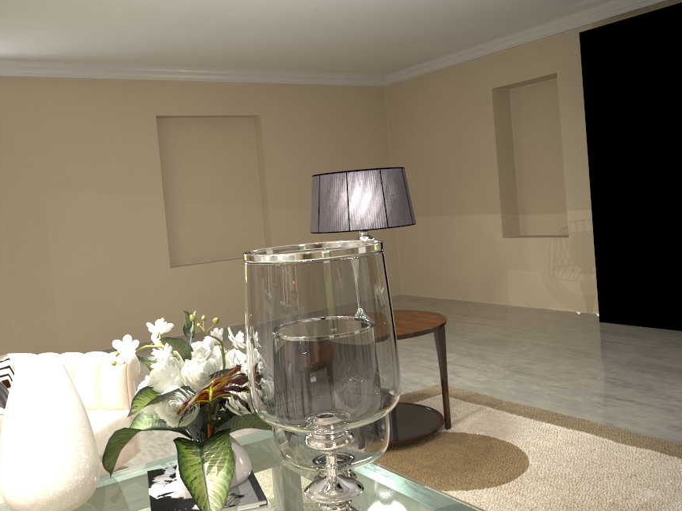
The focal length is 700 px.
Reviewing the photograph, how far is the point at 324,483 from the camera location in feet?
3.90

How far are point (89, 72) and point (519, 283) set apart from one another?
4.08m

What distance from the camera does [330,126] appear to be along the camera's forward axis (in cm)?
702

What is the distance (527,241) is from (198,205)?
116 inches

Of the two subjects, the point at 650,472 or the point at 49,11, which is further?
the point at 49,11

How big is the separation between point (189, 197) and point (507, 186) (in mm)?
2897

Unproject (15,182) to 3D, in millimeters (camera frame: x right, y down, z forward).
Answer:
(-2544, -568, 5343)

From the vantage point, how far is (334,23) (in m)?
5.04

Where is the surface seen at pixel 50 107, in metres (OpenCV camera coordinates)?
(-2.33, -1.19, 5.48)

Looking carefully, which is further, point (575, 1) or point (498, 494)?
point (575, 1)

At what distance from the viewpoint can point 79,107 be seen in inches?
221

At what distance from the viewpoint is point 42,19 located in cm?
429

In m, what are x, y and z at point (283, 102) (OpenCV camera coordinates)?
(-0.56, -1.49, 6.70)

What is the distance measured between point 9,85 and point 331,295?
5.15 meters

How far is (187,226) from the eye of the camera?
632cm

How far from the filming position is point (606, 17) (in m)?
5.16

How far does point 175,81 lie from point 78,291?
6.58ft

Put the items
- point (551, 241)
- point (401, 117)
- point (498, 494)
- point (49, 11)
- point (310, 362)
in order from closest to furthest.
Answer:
point (310, 362) → point (498, 494) → point (49, 11) → point (551, 241) → point (401, 117)

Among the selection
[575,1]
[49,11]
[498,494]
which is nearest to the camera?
[498,494]

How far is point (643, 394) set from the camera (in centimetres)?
347

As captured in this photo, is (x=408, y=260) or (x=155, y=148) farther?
(x=408, y=260)

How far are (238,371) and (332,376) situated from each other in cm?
72

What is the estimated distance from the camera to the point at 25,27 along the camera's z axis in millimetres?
4440
